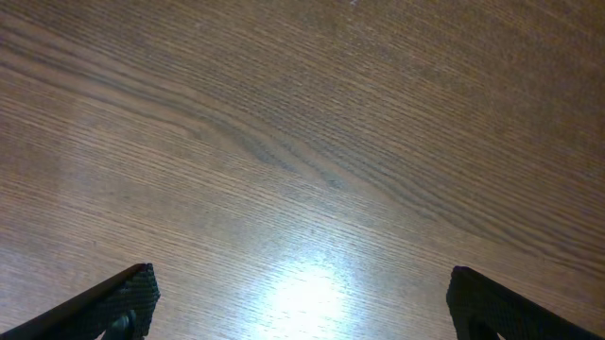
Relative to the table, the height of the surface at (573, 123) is 0.0 cm.
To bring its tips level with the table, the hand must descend 11.4 cm.
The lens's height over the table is 19.7 cm.
